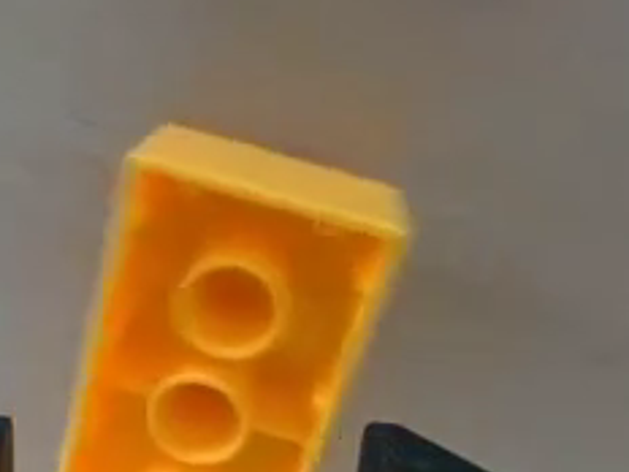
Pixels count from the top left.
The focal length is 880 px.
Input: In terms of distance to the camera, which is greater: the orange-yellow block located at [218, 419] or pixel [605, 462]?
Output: pixel [605, 462]
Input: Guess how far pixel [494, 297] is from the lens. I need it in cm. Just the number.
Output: 13.0
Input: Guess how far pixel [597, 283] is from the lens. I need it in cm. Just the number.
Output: 12.8
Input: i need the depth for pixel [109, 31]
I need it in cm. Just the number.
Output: 12.3
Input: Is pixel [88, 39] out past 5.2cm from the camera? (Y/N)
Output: Y
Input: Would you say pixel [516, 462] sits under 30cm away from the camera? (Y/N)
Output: Y
